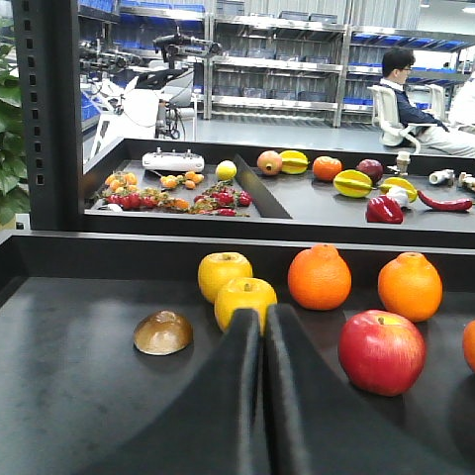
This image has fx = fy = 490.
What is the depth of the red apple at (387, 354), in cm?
52.4
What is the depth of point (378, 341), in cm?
53.8
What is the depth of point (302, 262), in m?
0.73
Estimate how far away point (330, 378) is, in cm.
8.5
